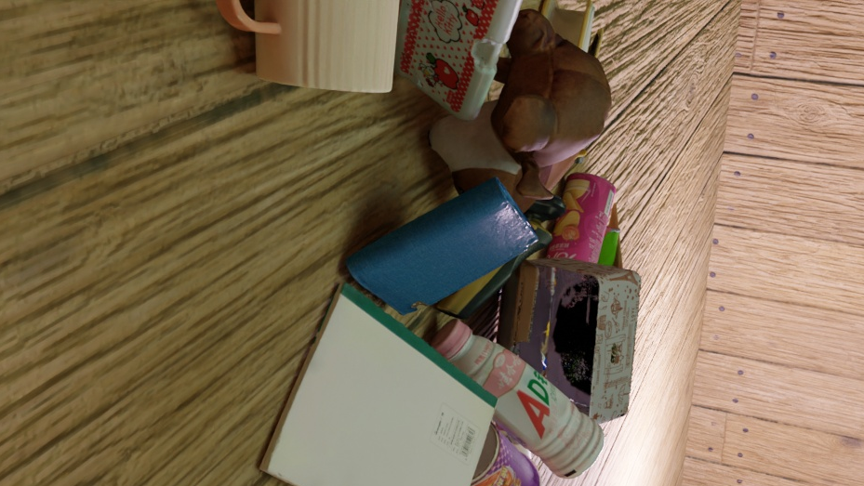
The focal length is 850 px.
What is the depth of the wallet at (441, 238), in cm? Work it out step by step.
Edge pixels: (366, 290), (516, 204)
Real size across the line of sight ~ 13.6 cm
Size in pixels = sqrt((516 - 366)**2 + (290 - 204)**2) = 173 px
Depth = focal length * real size / size in pixels = 850 * 13.6 / 173 = 66.8 cm
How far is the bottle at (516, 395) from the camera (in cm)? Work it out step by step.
Edge pixels: (440, 329), (594, 462)
Real size across the line of sight ~ 19.9 cm
Size in pixels = sqrt((594 - 440)**2 + (462 - 329)**2) = 203 px
Depth = focal length * real size / size in pixels = 850 * 19.9 / 203 = 83.3 cm
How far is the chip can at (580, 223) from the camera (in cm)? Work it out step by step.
Edge pixels: (594, 174), (573, 260)
Real size across the line of sight ~ 11.5 cm
Size in pixels = sqrt((594 - 573)**2 + (260 - 174)**2) = 89 px
Depth = focal length * real size / size in pixels = 850 * 11.5 / 89 = 109.8 cm
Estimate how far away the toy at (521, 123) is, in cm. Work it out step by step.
Edge pixels: (572, 42), (458, 192)
Real size across the line of sight ~ 15.9 cm
Size in pixels = sqrt((572 - 458)**2 + (192 - 42)**2) = 188 px
Depth = focal length * real size / size in pixels = 850 * 15.9 / 188 = 71.9 cm
